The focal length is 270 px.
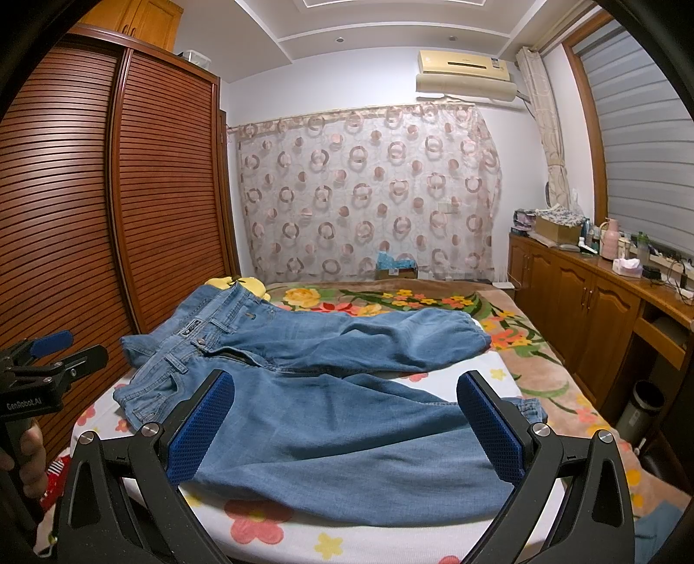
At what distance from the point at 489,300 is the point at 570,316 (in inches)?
21.40

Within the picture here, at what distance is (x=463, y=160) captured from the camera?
1.757 m

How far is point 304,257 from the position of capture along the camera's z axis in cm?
230.3

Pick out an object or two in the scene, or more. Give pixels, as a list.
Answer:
- hem (528, 408)

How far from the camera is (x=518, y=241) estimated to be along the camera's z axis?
174.7cm

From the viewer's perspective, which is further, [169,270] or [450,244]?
[450,244]

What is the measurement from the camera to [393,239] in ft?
6.963

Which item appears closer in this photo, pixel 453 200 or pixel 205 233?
pixel 205 233

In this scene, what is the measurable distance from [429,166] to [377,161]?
41.8 cm

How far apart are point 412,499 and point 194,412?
184 millimetres

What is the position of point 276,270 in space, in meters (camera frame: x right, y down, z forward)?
(-0.619, -0.273, 2.401)

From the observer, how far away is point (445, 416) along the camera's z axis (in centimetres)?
23.6

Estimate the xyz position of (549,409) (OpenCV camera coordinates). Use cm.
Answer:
(49.3, 26.2, 46.6)

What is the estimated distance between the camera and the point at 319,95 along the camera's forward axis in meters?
1.801

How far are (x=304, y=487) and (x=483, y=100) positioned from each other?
2.536 metres

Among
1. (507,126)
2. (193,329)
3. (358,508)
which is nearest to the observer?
(358,508)

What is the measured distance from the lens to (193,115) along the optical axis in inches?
39.09

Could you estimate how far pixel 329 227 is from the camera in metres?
2.173
